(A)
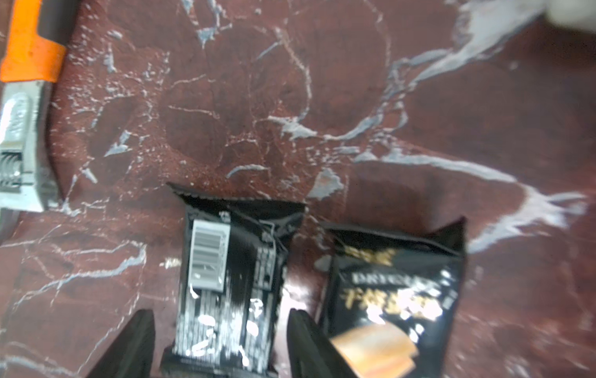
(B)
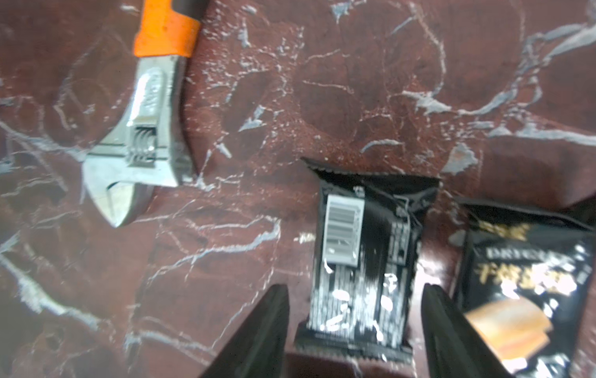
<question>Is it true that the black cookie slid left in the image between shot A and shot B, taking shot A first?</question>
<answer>No.</answer>
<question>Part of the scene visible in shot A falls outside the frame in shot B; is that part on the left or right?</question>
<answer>Right.</answer>
